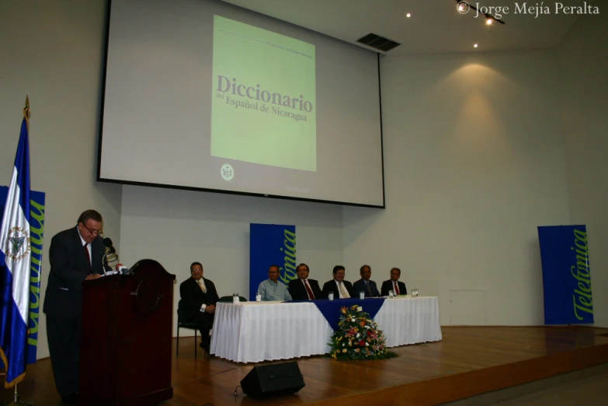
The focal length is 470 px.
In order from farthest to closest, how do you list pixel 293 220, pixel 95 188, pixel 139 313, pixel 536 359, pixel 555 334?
pixel 293 220 > pixel 555 334 > pixel 95 188 > pixel 536 359 > pixel 139 313

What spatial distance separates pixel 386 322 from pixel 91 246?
11.9 ft

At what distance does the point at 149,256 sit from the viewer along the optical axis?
6.94 m

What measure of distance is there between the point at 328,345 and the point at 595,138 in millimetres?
6241

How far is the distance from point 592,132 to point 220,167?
6424 millimetres

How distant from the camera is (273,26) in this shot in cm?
777

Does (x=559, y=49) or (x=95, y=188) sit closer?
(x=95, y=188)

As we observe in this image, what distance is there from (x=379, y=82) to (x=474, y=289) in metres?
4.26

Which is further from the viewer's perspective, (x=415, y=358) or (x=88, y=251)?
(x=415, y=358)

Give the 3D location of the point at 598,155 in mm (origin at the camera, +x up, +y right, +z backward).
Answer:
(808, 5065, -8055)

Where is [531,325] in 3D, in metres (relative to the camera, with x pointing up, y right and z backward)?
(-2.16, 4.01, -8.25)

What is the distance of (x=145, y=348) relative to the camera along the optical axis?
2857mm

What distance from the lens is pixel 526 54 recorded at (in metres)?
8.97

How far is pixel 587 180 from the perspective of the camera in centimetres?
818

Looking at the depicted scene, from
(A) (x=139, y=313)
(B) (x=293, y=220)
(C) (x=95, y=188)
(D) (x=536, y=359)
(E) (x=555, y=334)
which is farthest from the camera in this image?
(B) (x=293, y=220)

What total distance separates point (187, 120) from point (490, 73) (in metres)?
5.91

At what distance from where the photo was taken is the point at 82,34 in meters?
5.75

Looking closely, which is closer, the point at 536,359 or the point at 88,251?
the point at 88,251

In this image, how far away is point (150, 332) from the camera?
291cm

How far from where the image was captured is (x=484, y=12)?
25.6ft

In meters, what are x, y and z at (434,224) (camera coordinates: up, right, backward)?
(-0.40, 2.43, -8.73)

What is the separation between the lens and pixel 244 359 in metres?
4.57

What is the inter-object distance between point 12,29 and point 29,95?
65 centimetres
